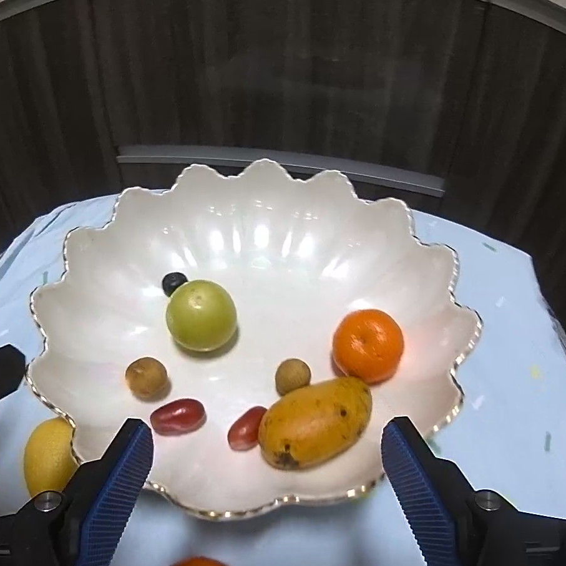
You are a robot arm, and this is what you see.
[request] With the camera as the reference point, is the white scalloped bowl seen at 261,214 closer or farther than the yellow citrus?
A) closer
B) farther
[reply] B
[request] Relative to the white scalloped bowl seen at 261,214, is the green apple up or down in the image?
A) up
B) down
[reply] B
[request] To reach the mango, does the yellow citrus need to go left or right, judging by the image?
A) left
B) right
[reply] B
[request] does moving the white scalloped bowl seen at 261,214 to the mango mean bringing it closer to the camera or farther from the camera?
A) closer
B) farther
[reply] A
